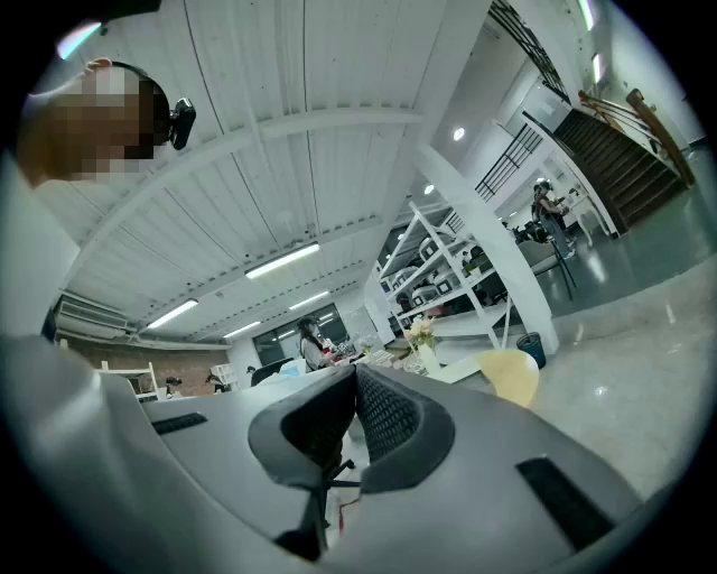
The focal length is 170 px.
What's the distance to the spot at pixel x=363, y=246 from the camera position? (in m)
4.07 m.
Distance of the spot at pixel x=327, y=292 from the lens? (in m)
4.93 m from the camera.
I wonder if the spot at pixel x=362, y=139 is further away from the camera than the spot at pixel x=217, y=360. Return a boolean.
false
Quick one: the spot at pixel x=264, y=312 or the spot at pixel x=406, y=178, which is farther out from the camera?
The spot at pixel x=264, y=312 is the more distant one.
Estimate the real-world distance between the spot at pixel x=217, y=360 and the spot at pixel x=264, y=312. (in m)
Just about 2.54 m.
How far back from the lens is the spot at pixel x=280, y=298? (in m)
4.46 m from the camera.
